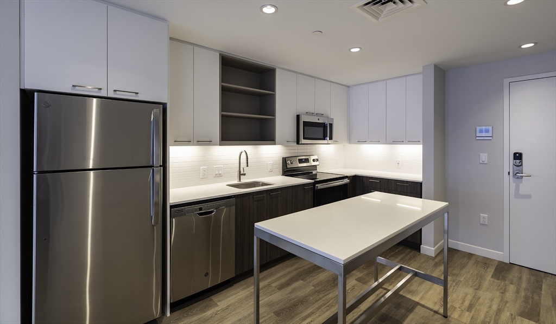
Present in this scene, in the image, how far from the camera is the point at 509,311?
2248 mm

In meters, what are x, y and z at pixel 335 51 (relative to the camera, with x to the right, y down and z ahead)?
(0.62, -1.21, 2.89)

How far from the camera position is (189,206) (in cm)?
230

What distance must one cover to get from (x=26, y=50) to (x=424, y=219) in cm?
278

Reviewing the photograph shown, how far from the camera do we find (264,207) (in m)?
2.92

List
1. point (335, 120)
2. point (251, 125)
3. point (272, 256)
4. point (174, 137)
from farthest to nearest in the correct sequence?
point (335, 120) > point (251, 125) > point (272, 256) > point (174, 137)

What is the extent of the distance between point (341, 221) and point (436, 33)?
1.99 metres

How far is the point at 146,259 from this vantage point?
205 cm

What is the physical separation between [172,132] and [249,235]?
130 centimetres

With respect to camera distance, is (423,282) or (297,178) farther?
(297,178)

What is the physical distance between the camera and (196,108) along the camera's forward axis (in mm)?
2672

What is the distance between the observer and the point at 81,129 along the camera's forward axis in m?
1.75

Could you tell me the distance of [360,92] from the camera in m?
4.48

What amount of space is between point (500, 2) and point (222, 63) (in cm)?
258

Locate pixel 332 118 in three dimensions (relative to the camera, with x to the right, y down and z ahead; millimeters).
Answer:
(862, -689, 4227)

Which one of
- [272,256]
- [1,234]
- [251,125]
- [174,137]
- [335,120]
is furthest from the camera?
[335,120]

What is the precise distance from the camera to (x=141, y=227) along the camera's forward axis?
6.61ft

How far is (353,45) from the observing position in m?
2.71

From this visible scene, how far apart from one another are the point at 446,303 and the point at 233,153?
2.62 meters

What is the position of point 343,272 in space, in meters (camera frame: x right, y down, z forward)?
(0.29, 0.50, 1.18)

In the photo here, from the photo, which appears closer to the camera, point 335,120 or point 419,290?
point 419,290

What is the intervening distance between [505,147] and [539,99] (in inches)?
23.6

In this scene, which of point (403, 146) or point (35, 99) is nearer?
point (35, 99)
